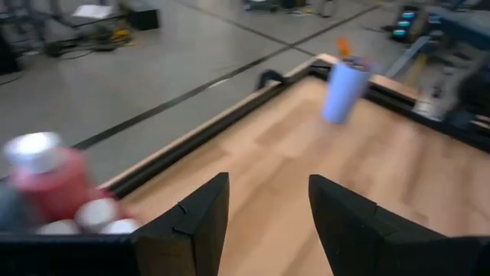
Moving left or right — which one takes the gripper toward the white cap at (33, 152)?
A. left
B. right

A

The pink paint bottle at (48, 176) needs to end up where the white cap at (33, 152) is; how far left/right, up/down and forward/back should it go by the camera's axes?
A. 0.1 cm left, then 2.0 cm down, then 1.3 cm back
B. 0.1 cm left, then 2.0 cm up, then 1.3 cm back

B

